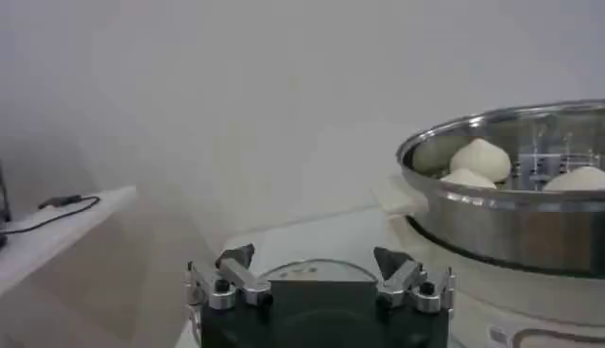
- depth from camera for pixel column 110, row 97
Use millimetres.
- Approximately 716 millimetres.
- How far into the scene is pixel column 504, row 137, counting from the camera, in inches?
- That's 17.5 inches.
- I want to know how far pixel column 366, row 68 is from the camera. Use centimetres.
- Maybe 64.9 centimetres.
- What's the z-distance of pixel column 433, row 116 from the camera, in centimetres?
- It's roughly 67.0 centimetres from the lens.
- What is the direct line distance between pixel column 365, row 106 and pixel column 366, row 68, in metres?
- It comes to 0.078 metres.
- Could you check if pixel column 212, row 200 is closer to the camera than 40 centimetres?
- no
